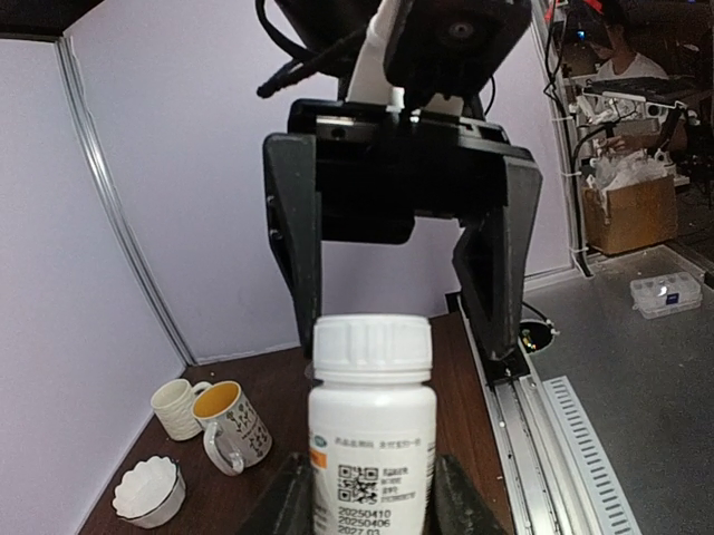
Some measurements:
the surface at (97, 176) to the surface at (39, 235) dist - 0.247 m
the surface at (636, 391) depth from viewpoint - 0.412 m
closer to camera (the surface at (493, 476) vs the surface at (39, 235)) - the surface at (493, 476)
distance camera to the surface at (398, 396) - 0.078 m
